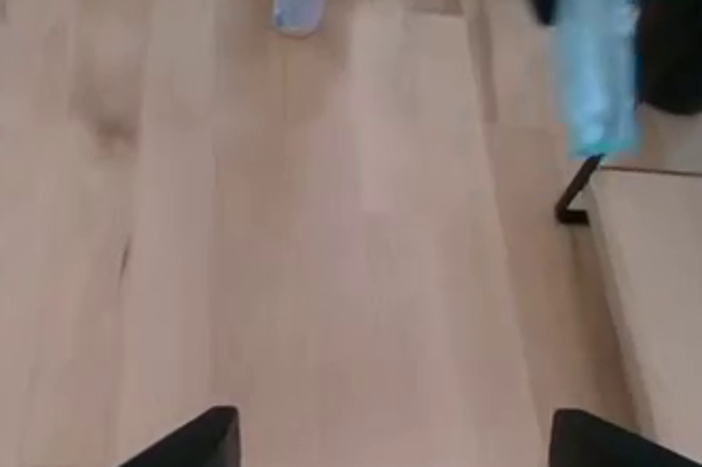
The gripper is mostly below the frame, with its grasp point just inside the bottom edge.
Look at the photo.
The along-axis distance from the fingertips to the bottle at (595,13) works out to 14.2 centimetres.
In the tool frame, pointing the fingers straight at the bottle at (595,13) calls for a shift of 7.4 centimetres right and 7.4 centimetres up.
